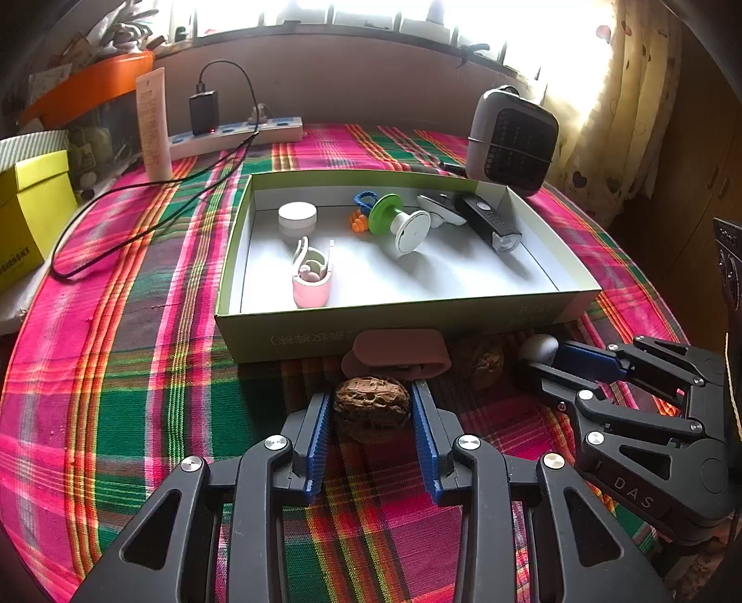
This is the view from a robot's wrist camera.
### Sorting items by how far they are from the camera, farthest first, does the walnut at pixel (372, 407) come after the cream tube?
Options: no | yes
yes

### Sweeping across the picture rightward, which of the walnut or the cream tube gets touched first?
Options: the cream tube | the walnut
the cream tube

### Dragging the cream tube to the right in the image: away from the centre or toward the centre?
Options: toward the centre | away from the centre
toward the centre

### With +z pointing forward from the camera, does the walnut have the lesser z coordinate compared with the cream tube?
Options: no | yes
yes

